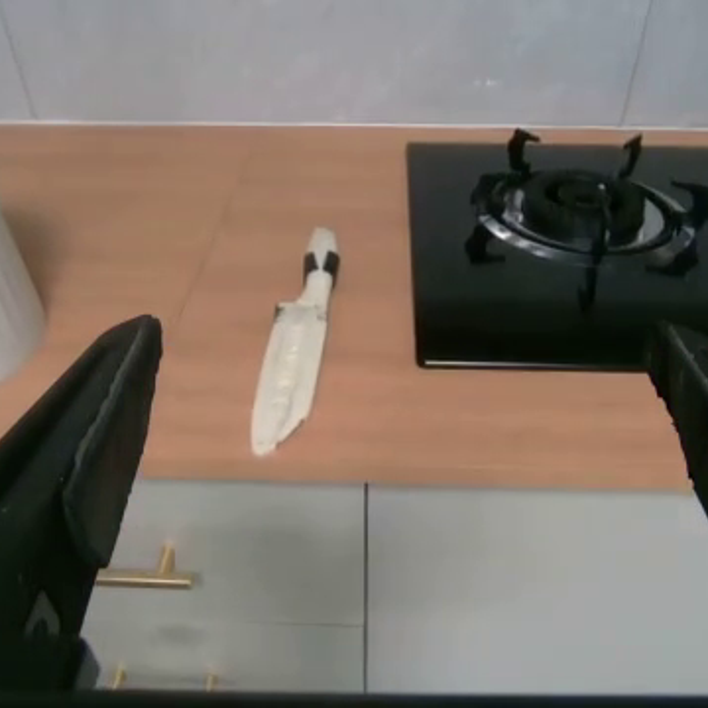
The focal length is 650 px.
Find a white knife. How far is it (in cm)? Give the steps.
Position in the image: (295, 343)
Edges: (270, 337), (320, 348)
Apparent span = √((320 - 270)² + (348 - 337)²) = 51 px
Real span ≈ 3.9 cm
Distance from the camera = focal length × real span / apparent span = 650 × 3.9 / 51 = 49.7 cm
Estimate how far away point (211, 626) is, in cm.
62.9
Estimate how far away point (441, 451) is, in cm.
42.0
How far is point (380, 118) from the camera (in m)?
0.892
